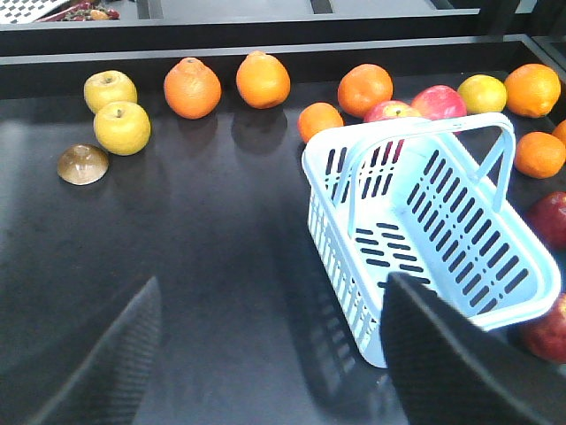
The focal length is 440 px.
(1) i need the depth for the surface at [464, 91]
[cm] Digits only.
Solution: 75.4
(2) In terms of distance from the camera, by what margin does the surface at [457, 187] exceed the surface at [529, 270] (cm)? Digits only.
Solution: 7.5
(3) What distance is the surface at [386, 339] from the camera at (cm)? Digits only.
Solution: 12.0
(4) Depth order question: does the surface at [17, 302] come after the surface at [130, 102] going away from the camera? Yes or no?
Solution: No.
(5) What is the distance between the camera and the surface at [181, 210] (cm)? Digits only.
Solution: 61.8
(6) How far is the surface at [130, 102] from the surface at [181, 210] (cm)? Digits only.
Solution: 19.2
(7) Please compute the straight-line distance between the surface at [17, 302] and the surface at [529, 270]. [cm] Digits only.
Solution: 56.0
